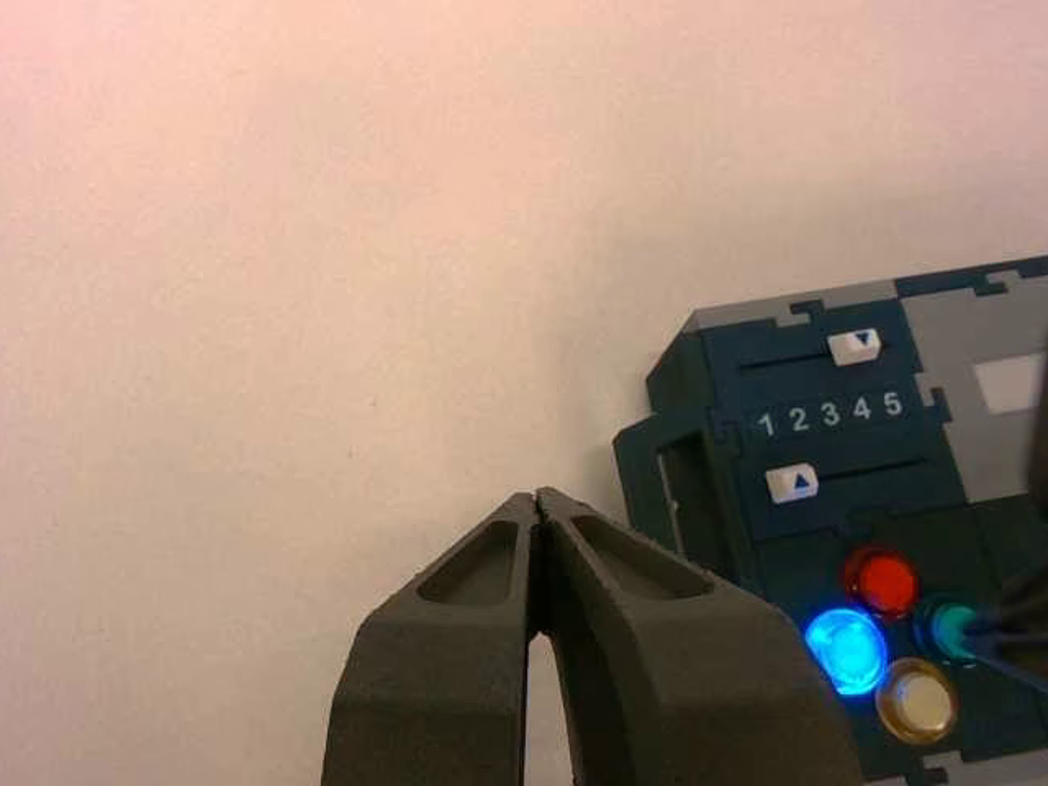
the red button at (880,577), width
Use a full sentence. The span of the red button at (880,577) from edge to edge is 3 cm.
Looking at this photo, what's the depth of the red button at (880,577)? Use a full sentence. The red button at (880,577) appears at a camera distance of 30 cm.
